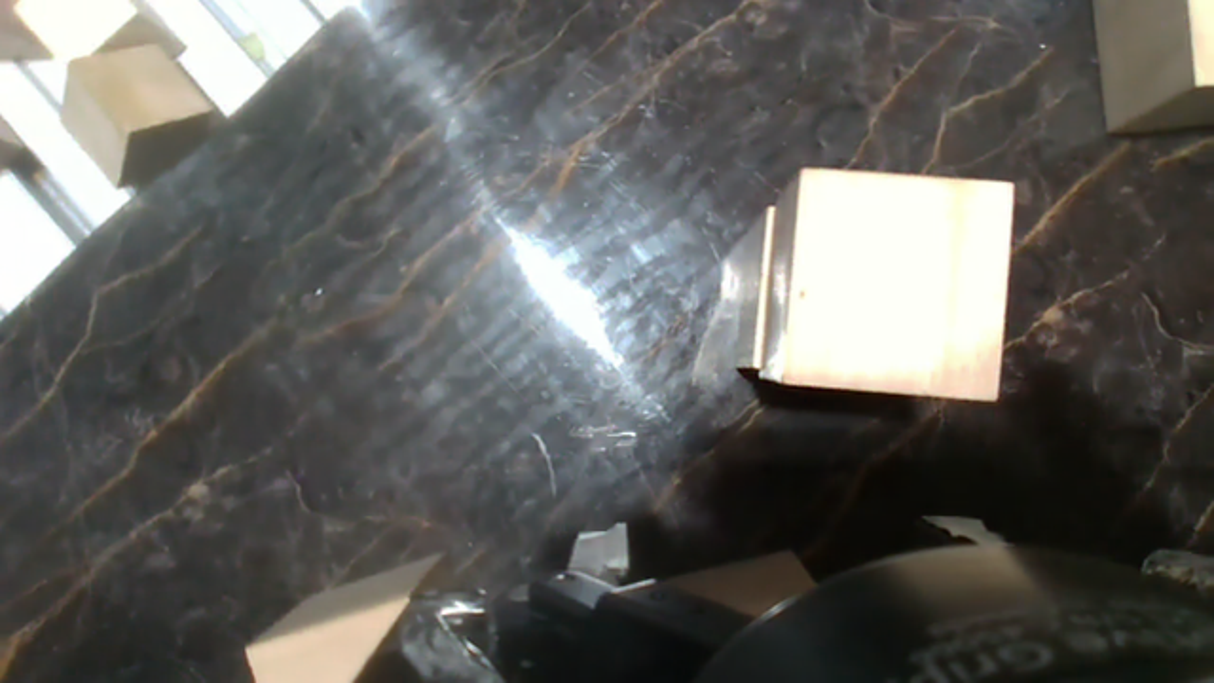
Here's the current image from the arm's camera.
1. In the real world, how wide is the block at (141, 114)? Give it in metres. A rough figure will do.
Roughly 0.04 m.
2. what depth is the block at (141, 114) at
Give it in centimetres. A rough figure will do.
Maybe 27 cm.
